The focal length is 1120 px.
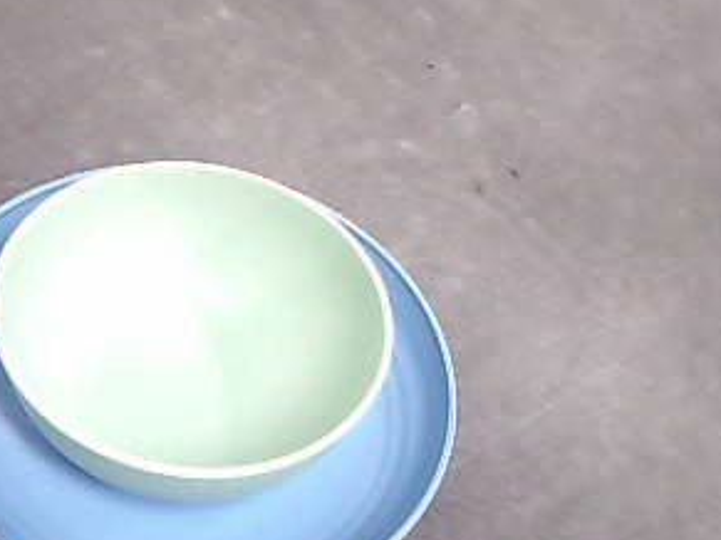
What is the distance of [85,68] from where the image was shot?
21.10 inches

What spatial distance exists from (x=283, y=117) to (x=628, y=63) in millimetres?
214

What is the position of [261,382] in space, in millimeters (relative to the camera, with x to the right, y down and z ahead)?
(-38, 43, 427)

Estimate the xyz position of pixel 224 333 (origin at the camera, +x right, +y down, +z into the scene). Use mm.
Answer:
(-54, 25, 441)

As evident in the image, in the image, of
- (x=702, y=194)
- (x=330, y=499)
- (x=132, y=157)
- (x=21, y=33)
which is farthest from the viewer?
(x=702, y=194)

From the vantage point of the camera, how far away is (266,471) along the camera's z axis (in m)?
0.36

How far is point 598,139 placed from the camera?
1.926ft

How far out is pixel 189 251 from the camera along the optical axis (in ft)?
1.47

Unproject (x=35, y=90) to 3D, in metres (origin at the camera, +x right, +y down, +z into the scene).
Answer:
(-0.148, -0.081, 0.519)

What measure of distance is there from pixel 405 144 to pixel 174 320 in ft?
0.54

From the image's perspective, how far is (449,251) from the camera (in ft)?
1.68

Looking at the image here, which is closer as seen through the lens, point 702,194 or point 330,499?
point 330,499

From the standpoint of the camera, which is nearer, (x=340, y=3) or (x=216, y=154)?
(x=216, y=154)

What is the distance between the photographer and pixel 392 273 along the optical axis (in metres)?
0.48

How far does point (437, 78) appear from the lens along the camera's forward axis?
0.59 meters

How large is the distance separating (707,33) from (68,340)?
441 mm

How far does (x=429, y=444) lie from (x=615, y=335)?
0.397 ft

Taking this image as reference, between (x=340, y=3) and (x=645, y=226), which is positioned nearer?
(x=645, y=226)

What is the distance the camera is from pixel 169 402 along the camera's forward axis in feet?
1.37

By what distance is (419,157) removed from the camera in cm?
54.6

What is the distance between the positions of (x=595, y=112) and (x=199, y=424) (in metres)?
0.30

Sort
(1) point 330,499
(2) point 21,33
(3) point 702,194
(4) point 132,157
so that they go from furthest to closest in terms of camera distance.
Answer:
1. (3) point 702,194
2. (2) point 21,33
3. (4) point 132,157
4. (1) point 330,499

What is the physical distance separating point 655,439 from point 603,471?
0.104ft
